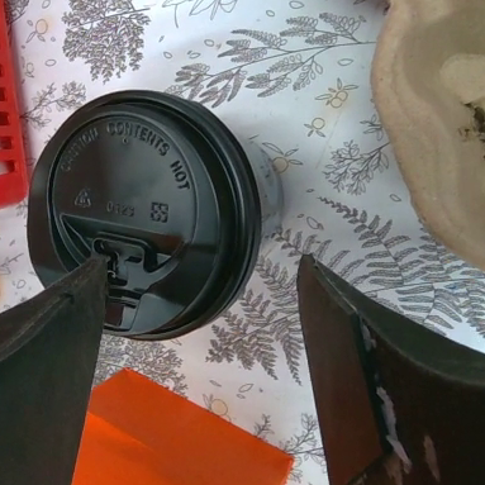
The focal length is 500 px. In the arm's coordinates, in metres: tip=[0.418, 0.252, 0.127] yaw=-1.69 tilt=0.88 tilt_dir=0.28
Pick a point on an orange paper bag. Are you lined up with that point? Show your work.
Orange paper bag: pixel (153, 450)
Where the gripper would land if it went straight down: (211, 268)
Gap right in the picture ≈ -0.054 m
Gap up in the picture ≈ -0.102 m
Picture right, in the arm's axes = (cos(yaw), sin(yaw)) = (cos(-1.69), sin(-1.69)) = (-0.119, -0.993)
Picture up, in the arm's axes = (-sin(yaw), cos(yaw)) = (0.993, -0.119)
Move = gap right × picture right + gap up × picture up = -0.054 × (-0.119, -0.993) + (-0.102) × (0.993, -0.119) = (-0.095, 0.066) m
Goal = tip + move = (0.418, 0.252) + (-0.095, 0.066) = (0.323, 0.318) m
Distance to move = √((-0.095)² + 0.066²) = 0.116 m
Lined up (within 0.02 m)? 0.116 ≥ 0.02, so no
